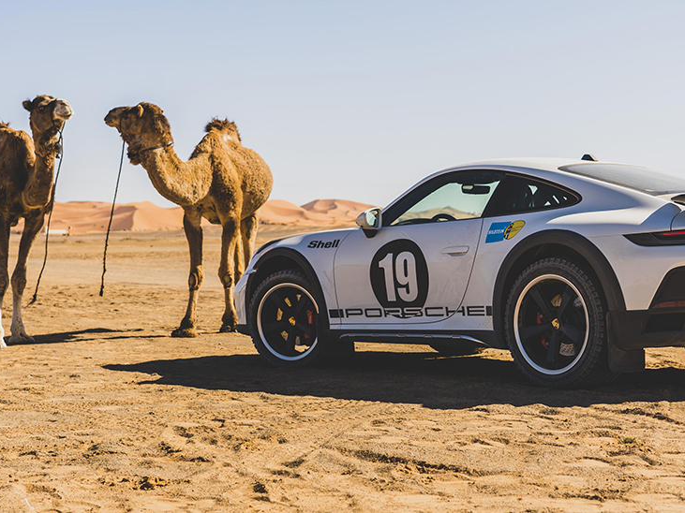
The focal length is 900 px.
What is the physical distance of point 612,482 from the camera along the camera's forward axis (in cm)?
420

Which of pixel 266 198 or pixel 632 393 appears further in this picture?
pixel 266 198

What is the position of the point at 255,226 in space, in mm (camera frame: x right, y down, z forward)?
(-1342, -469, 13902)

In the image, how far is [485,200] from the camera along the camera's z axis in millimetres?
7011

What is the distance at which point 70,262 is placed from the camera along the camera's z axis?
31555mm

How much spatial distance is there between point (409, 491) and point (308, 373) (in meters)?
3.68

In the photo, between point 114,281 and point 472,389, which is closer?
point 472,389

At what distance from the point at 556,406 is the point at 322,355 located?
266 cm

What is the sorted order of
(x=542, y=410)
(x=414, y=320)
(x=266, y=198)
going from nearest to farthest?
1. (x=542, y=410)
2. (x=414, y=320)
3. (x=266, y=198)

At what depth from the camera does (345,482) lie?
14.2 feet

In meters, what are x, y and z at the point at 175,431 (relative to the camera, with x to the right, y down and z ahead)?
(-1.03, 1.08, 5.57)

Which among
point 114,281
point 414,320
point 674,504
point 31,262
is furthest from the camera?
point 31,262

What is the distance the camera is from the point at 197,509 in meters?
3.97

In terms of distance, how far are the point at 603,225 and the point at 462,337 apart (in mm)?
1468

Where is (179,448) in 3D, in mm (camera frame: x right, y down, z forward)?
(-918, 1085, 5090)

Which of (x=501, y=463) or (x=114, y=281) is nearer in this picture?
(x=501, y=463)

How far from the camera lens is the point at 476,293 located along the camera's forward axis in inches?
267

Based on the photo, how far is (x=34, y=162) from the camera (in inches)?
417

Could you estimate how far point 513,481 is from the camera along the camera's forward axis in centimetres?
426

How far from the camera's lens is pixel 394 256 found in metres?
7.40

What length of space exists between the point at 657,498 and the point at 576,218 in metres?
2.65

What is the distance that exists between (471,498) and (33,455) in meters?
2.48

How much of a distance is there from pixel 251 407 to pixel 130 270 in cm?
2124
